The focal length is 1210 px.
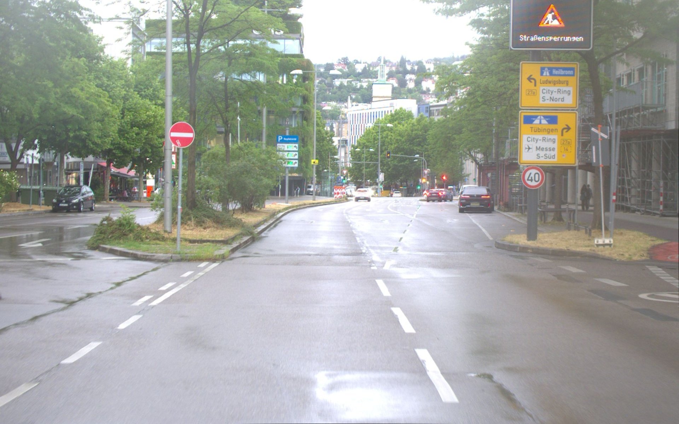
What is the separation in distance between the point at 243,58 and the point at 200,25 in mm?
12120

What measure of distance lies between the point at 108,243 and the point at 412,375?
22283mm

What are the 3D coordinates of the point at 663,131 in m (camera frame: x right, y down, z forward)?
(16.56, -3.85, 61.46)

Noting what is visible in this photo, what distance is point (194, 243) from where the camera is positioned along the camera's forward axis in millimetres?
31017

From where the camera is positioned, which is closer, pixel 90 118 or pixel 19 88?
pixel 19 88

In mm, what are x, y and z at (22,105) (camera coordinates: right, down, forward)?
(-17980, -5814, 69205)

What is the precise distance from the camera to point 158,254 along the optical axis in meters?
27.5

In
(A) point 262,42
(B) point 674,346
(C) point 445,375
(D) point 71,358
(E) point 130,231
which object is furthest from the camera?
(A) point 262,42

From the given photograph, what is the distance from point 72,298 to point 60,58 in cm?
4591

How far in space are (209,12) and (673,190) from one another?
26635 mm

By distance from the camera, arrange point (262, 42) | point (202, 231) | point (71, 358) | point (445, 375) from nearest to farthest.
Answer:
point (445, 375) → point (71, 358) → point (202, 231) → point (262, 42)

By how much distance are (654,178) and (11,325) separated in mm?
60025

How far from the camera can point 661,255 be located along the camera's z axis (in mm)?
27463

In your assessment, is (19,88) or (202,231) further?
(19,88)

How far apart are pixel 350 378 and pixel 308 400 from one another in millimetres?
1085

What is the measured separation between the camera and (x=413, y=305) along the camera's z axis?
16.8 meters

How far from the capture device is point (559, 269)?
937 inches

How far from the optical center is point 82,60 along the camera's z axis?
75.9 meters

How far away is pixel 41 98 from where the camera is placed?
7016 centimetres

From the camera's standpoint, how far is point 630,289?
19.8 meters

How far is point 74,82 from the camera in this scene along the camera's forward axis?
6149 cm

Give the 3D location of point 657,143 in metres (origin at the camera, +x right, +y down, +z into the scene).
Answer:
(18.50, -3.65, 69.90)

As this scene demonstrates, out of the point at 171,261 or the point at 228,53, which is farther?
the point at 228,53
